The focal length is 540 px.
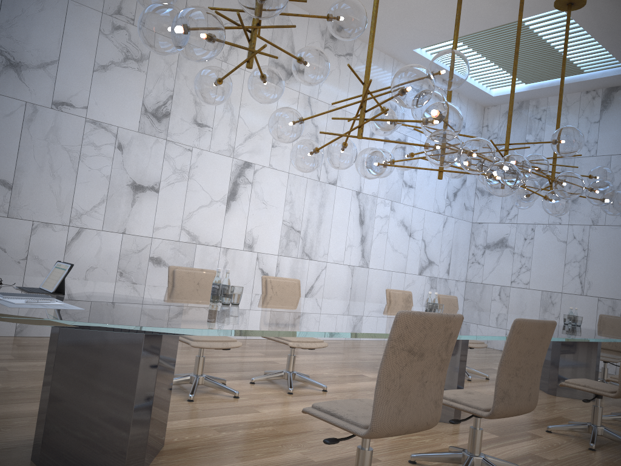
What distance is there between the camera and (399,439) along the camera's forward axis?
3.81m

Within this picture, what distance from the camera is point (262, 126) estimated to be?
7765 mm

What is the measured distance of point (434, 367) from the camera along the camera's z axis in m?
2.53

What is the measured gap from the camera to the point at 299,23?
8.14m

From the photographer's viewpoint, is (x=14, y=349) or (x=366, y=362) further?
(x=366, y=362)

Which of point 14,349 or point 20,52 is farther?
point 20,52

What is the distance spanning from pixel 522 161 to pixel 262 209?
13.6 ft

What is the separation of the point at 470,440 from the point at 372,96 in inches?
97.5

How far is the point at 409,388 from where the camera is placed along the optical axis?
242 cm

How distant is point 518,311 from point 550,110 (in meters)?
3.93

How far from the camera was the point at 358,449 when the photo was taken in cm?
263

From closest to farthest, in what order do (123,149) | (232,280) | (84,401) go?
(84,401) → (123,149) → (232,280)

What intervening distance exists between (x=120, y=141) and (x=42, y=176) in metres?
0.97

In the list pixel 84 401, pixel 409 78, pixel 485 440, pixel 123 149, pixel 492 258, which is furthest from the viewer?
pixel 492 258

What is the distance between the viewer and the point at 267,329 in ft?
7.63

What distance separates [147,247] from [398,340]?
5.00m

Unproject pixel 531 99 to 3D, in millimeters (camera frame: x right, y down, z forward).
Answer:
(4407, -2654, 10721)

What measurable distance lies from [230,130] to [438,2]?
338cm

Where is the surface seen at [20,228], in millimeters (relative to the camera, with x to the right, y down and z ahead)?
(-3103, -49, 5751)

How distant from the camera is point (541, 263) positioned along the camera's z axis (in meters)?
10.1

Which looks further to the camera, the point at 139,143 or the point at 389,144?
the point at 389,144

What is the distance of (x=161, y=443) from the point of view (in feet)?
9.89

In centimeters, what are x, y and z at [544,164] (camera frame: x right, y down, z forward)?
(242, -71, 555)
